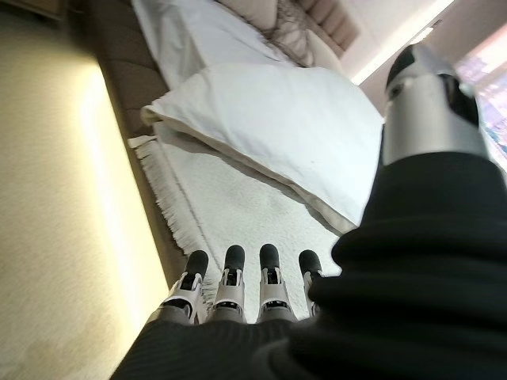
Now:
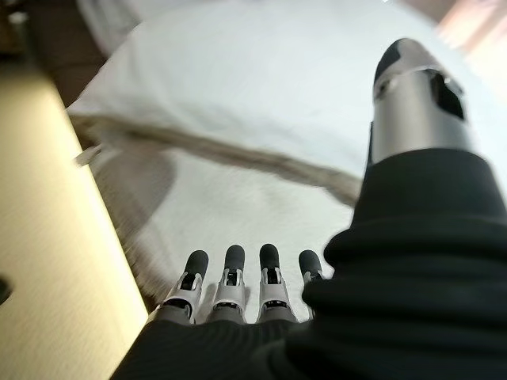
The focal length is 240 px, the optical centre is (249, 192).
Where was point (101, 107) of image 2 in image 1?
[174, 113]
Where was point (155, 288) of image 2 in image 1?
[187, 245]
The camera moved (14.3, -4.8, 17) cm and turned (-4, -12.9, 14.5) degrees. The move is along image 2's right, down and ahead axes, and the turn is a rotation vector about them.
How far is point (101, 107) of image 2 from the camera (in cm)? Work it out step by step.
Same point in image 1: (174, 113)
Lens distortion: small
Without the rotation = (174, 113) rotated by (4, 12.9, -14.5) degrees = (210, 113)
Shift in x = 210 - 101 = 109 px
Pixels from centre = 210 - 249 = -39 px
Depth = (focal length * move right - pixels from centre * move ahead) / shift = (240 * 14.3 - (-39) * 17) / 109 = (3432 - (-663)) / 109 = 4095 / 109 = 37.6 cm
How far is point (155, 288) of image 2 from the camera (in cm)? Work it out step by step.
Same point in image 1: (187, 245)
Lens distortion: small
Without the rotation = (187, 245) rotated by (4, 12.9, -14.5) degrees = (255, 233)
Shift in x = 255 - 155 = 100 px
Pixels from centre = 255 - 249 = 6 px
Depth = (focal length * move right - pixels from centre * move ahead) / shift = (240 * 14.3 - 6 * 17) / 100 = (3432 - 102) / 100 = 3330 / 100 = 33.3 cm
